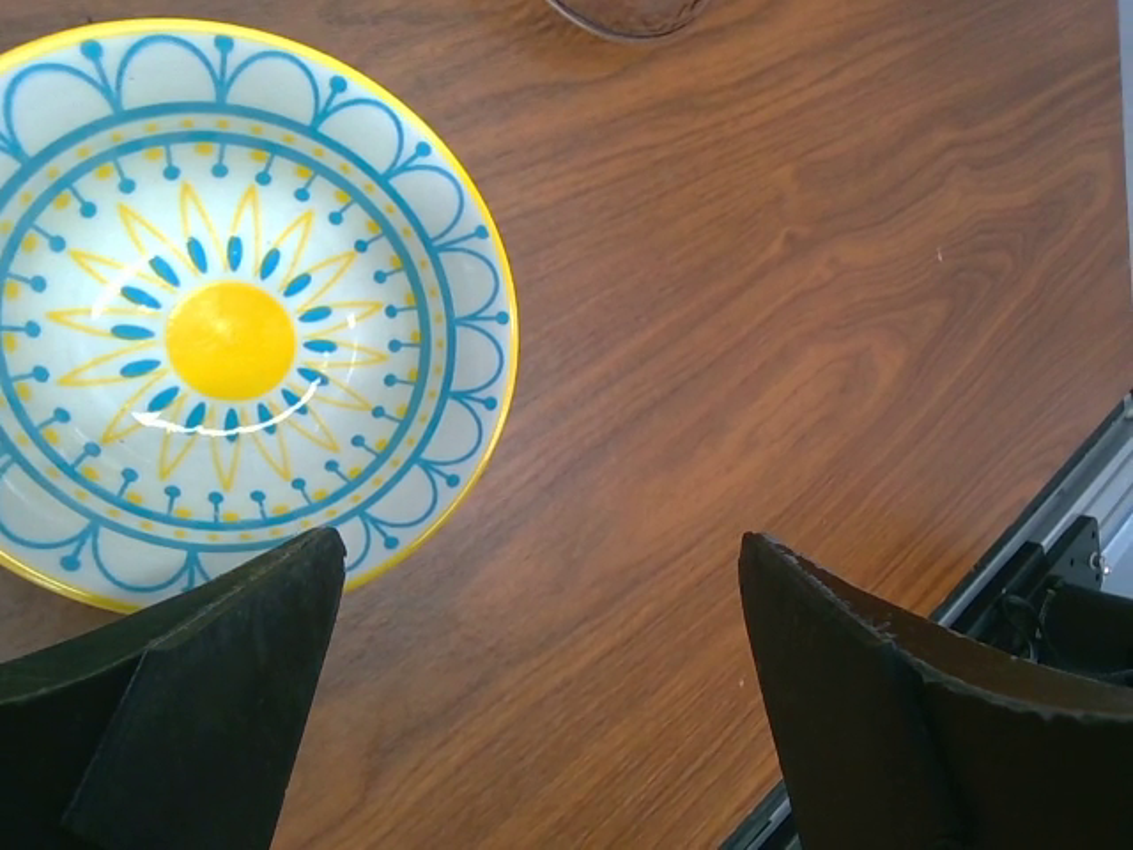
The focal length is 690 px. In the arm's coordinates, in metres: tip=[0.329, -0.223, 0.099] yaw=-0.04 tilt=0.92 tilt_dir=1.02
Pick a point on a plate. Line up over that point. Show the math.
Plate: at (261, 335)
Where the gripper would land: (402, 490)
Offset right in the image ≈ -0.043 m
Offset up in the image ≈ 0.047 m
Image right, in the arm's axes = (cos(yaw), sin(yaw)) = (cos(-0.04), sin(-0.04)) = (0.999, -0.040)
Image up, in the arm's axes = (-sin(yaw), cos(yaw)) = (0.040, 0.999)
Move = offset right × image right + offset up × image up = -0.043 × (0.999, -0.040) + 0.047 × (0.040, 0.999) = (-0.041, 0.049) m
Goal = tip + move = (0.329, -0.223) + (-0.041, 0.049) = (0.288, -0.174) m
Distance to move = √((-0.041)² + 0.049²) = 0.064 m
Lined up before moving (within 0.02 m)? 0.064 ≥ 0.02, so no
